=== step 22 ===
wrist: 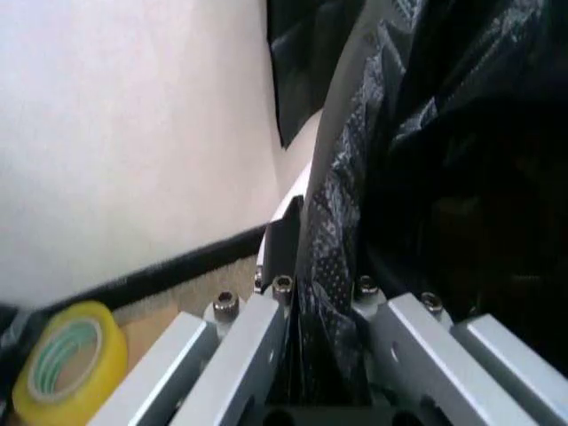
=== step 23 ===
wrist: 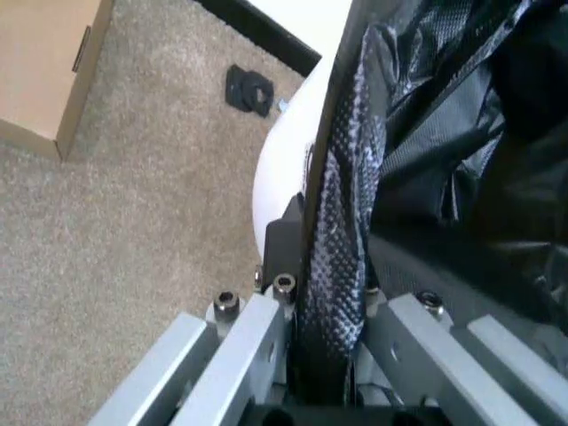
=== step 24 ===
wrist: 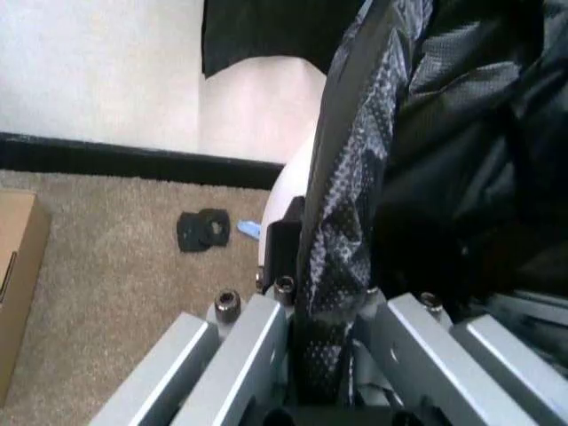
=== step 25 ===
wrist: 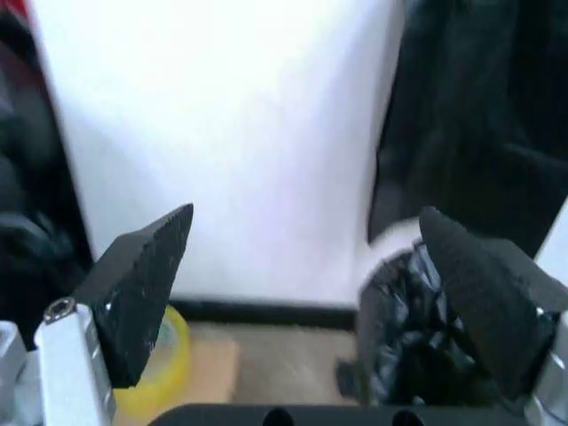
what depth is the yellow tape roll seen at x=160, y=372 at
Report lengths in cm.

42.0 centimetres

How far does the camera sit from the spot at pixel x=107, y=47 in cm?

39.4 centimetres

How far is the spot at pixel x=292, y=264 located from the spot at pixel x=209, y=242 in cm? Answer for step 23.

34.4 centimetres

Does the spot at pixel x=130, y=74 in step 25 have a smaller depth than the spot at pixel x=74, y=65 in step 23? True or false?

false

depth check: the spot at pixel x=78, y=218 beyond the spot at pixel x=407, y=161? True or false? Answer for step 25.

true

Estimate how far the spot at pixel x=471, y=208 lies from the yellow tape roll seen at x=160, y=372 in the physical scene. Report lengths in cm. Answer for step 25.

51.9 centimetres

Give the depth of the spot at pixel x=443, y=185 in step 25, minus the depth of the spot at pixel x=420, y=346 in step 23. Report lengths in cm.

38.6 centimetres

